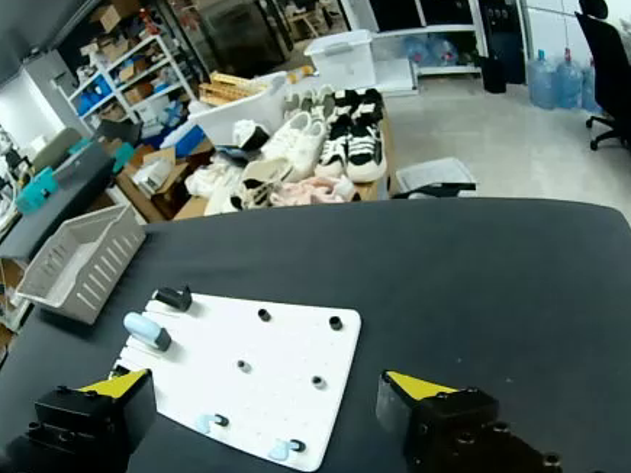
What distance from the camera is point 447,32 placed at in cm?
220.5

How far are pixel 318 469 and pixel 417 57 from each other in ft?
10.37

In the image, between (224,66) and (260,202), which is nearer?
(260,202)

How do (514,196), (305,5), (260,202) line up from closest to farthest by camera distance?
(260,202), (514,196), (305,5)

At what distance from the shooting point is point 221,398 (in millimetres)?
260

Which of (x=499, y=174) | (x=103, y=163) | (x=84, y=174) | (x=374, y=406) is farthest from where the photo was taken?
(x=499, y=174)

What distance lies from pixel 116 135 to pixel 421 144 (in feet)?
12.06

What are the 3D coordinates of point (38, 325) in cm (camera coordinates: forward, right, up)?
(46.5, -62.9, -19.6)

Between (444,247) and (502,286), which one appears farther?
(444,247)

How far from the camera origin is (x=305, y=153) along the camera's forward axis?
957 millimetres

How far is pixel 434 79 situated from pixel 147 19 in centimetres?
306.7

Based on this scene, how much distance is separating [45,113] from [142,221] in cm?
393.0

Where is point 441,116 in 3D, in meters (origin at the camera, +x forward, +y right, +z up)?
(2.090, 0.989, 0.920)

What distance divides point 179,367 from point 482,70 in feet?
9.92

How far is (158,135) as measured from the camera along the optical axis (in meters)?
3.13

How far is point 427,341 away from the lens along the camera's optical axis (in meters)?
0.26

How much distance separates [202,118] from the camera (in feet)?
3.87

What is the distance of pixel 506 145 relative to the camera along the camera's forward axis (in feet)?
5.39

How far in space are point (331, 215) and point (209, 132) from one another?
41.31 inches

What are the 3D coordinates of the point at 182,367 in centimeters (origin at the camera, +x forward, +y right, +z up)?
(29.7, -14.7, -14.7)

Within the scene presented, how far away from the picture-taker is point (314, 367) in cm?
26.3

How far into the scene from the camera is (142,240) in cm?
53.9

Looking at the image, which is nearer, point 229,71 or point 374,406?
point 374,406
